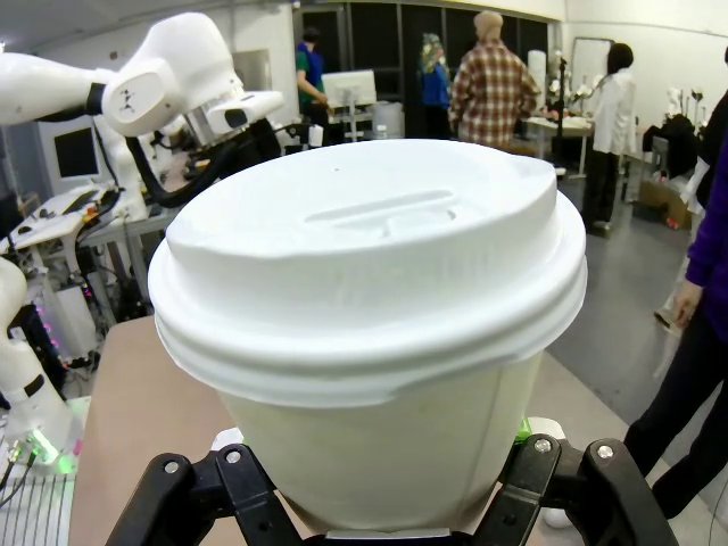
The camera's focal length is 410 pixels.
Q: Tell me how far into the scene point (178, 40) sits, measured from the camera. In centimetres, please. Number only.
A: 39.8
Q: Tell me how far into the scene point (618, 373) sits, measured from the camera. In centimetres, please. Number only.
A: 180.2
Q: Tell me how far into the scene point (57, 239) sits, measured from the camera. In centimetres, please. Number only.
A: 180.9
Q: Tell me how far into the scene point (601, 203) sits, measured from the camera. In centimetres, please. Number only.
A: 321.6
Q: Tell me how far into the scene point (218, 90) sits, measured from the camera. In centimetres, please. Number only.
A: 44.5
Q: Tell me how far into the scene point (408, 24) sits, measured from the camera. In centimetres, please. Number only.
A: 605.8
